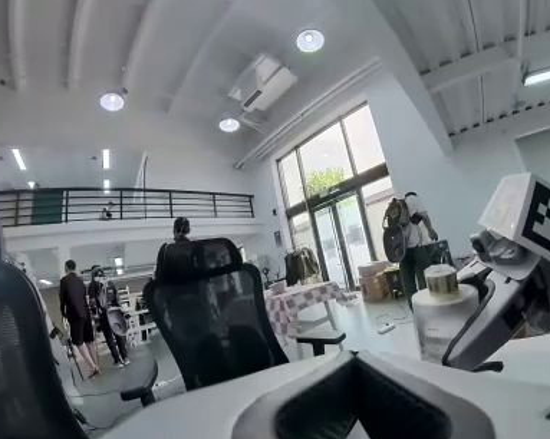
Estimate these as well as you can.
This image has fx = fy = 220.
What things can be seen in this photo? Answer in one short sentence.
There are black office chairs, a white table, a bottle, a table with a checked cloth, cardboard boxes, several people, a railed balcony and tall windows.
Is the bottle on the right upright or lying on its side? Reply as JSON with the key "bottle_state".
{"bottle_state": "upright"}
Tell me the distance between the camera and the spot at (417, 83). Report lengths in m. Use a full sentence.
The camera's distance to the spot at (417, 83) comes out to 1.61 m.
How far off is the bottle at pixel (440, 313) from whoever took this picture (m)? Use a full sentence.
From where the picture was taken, the bottle at pixel (440, 313) is about 0.14 m away.
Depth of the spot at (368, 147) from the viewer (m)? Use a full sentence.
The distance between the lens and the spot at (368, 147) is 4.69 m.
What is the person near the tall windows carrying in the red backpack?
The backpack is dark, not red, and its contents can't be seen.
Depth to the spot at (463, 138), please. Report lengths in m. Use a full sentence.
The camera sees the spot at (463, 138) at a depth of 2.85 m.
